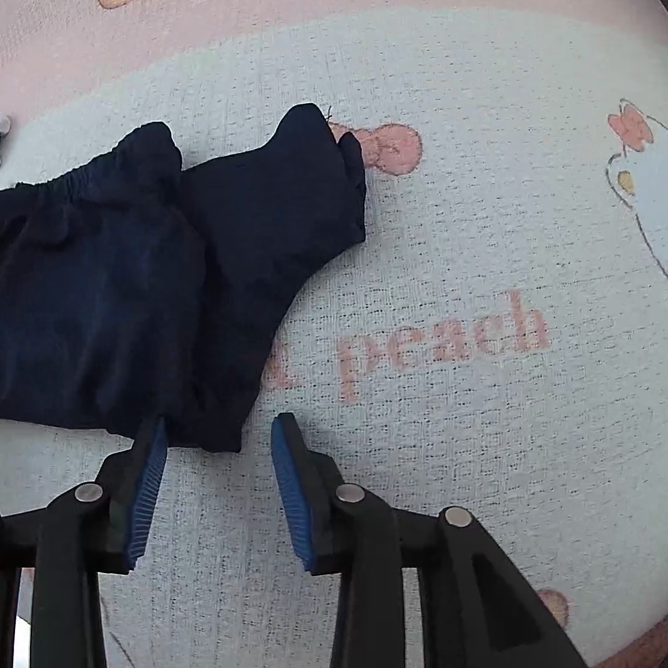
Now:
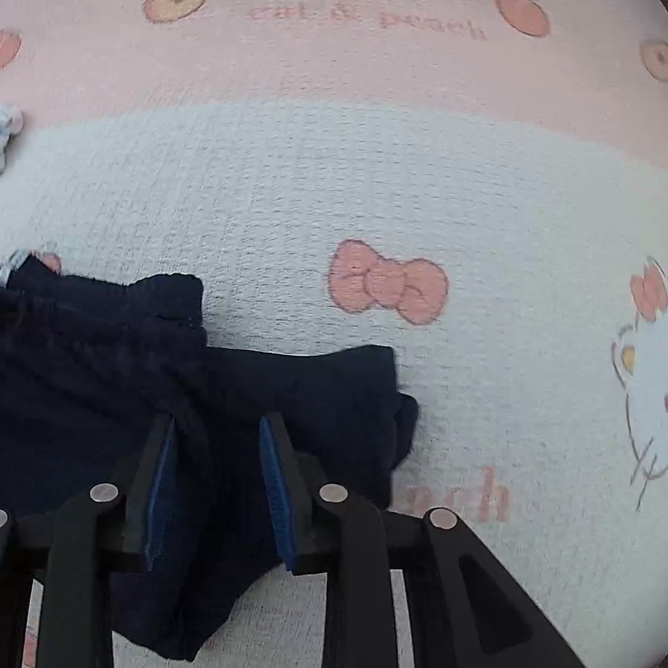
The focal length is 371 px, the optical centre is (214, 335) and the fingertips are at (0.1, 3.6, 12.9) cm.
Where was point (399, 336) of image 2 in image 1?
[384, 187]
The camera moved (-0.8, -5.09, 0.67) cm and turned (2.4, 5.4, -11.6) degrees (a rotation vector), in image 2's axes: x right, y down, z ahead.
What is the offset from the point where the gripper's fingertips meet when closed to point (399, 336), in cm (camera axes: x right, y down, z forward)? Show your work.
Match in image 1: (384, 187)
Lens distortion: too large to triangulate
Depth by eye ≈ 16.7 cm
Right of the camera ≈ 9.2 cm
Down from the camera ≈ 0.0 cm
From the fingertips = (right, down, depth) − fingertips = (9.2, 0.0, 16.7) − (0.1, 3.6, 12.9) = (9.1, -3.6, 3.8) cm
If I closed now, would that point be between the fingertips? no
